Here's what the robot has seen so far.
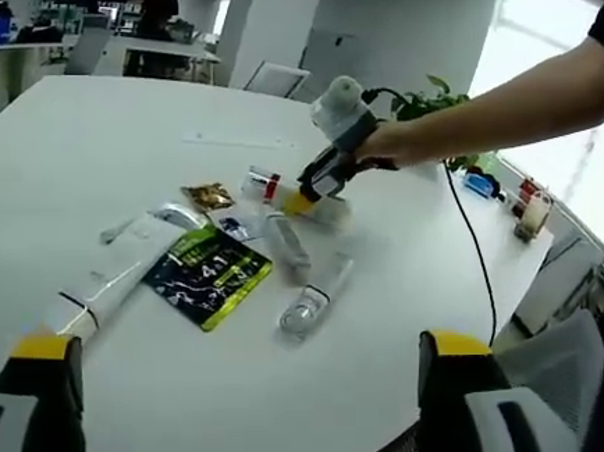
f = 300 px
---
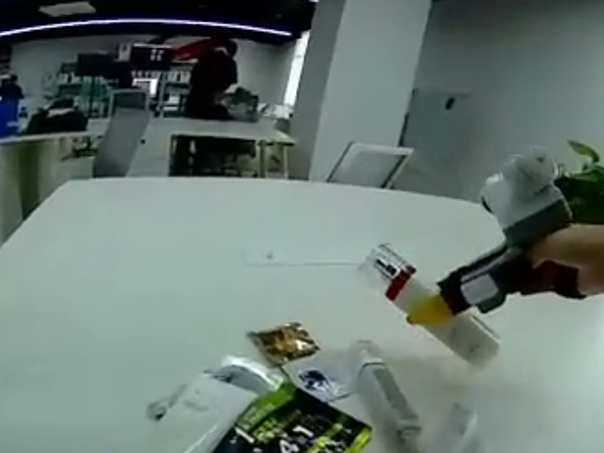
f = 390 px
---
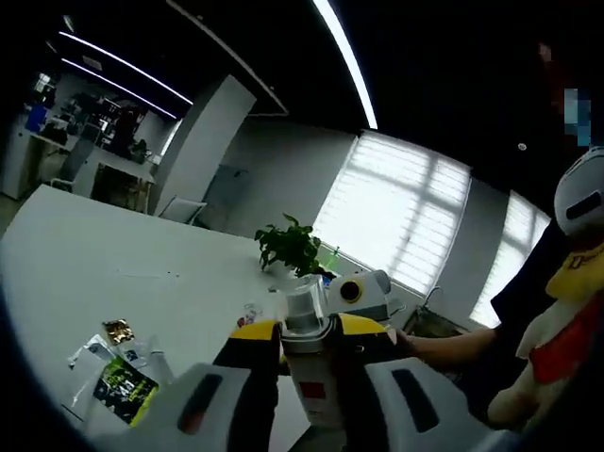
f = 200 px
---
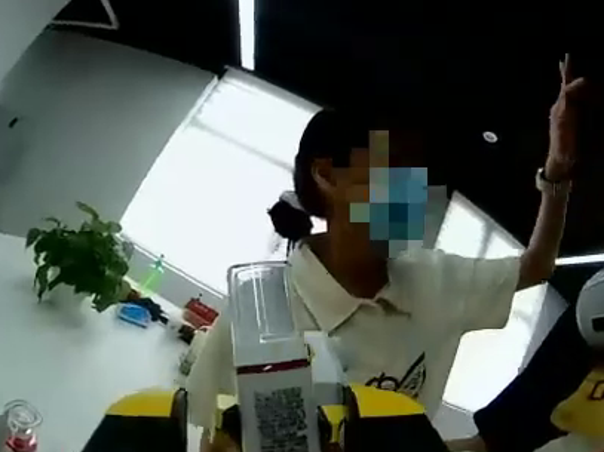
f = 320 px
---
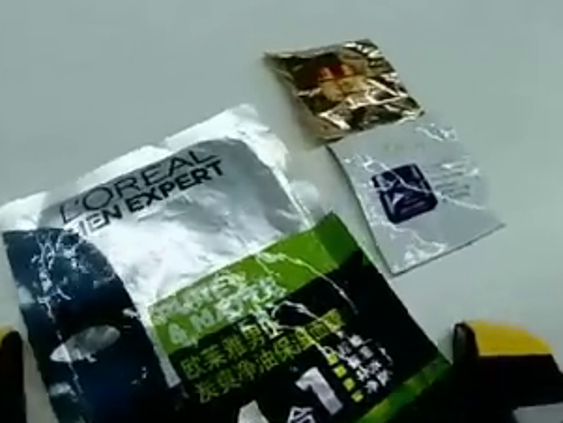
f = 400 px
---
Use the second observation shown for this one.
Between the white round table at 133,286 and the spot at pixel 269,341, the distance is 21.6cm.
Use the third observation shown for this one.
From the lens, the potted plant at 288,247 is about 103.3cm away.
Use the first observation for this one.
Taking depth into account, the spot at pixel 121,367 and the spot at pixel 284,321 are 14.9cm apart.
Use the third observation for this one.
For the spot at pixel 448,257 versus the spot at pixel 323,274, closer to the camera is the spot at pixel 323,274.
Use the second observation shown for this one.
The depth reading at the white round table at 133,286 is 48.7cm.
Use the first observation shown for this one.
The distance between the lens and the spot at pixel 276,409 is 20.1cm.
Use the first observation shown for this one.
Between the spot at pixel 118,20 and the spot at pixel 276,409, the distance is 547.1cm.
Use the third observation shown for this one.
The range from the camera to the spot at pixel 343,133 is 283.6cm.
